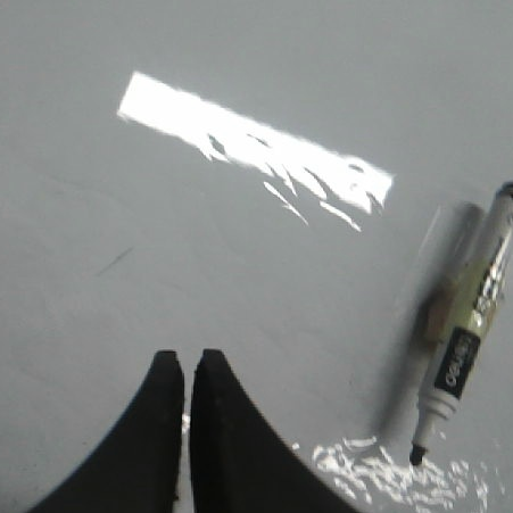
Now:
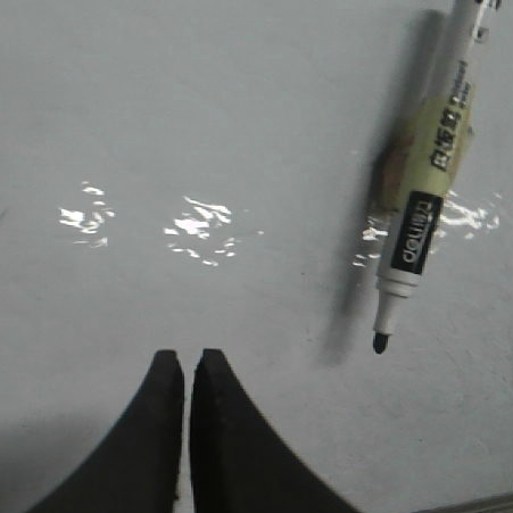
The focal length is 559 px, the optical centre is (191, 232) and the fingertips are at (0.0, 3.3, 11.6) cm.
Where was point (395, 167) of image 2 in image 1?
[440, 309]
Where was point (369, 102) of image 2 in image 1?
[422, 256]
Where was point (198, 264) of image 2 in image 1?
[266, 343]
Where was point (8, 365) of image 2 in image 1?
[91, 379]
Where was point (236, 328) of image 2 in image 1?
[286, 413]
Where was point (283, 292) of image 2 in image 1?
[331, 395]
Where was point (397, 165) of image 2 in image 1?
[442, 307]
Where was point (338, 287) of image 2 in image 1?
[378, 405]
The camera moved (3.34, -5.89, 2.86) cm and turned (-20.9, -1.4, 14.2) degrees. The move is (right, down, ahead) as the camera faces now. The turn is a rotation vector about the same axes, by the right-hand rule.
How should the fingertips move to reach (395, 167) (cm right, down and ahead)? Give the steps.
Match in image 1: (440, 309)
Lens distortion: small
Corrected for the turn = (440, 309) rotated by (20.9, 1.4, -14.2) degrees = (452, 35)
Disparity in y = 35 - 167 = -132 px
Pixels from centre = 35 - 232 = -197 px
Depth = (focal length × move down - pixels from centre × move ahead) / disparity = (559 × (-5.89) - (-197) × 2.86) / (-132) = (-3292.51 - (-563.42)) / (-132) = -2729.09 / (-132) = 20.7 cm
Right of the camera = (x - centre x) × depth / focal length = (395 - 191) × 20.7 / 559 = 7.6 cm
Down from the camera = (y - centre y) × depth / focal length = (167 - 232) × 20.7 / 559 = -2.4 cm
Offset = (right, down, depth) - fingertips = (7.6, -2.4, 20.7) - (0.0, 3.3, 11.6) = (7.6, -5.7, 9.1) cm
Would closing now pinch that exact spot? no
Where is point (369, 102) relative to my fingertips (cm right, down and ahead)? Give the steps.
Match in image 1: (422, 256)
Lens distortion: small
Corrected for the turn = (422, 256) rotated by (20.9, 1.4, -14.2) degrees = (428, -20)
Disparity in y = -20 - 102 = -122 px
Pixels from centre = -20 - 232 = -252 px
Depth = (focal length × move down - pixels from centre × move ahead) / disparity = (559 × (-5.89) - (-252) × 2.86) / (-122) = (-3292.51 - (-720.72)) / (-122) = -2571.79 / (-122) = 21.1 cm
Right of the camera ≈ 6.6 cm
Down from the camera ≈ -4.8 cm
Offset = (right, down, depth) - fingertips = (6.6, -4.8, 21.1) - (0.0, 3.3, 11.6) = (6.6, -8.1, 9.5) cm
Would closing now pinch that exact spot? no
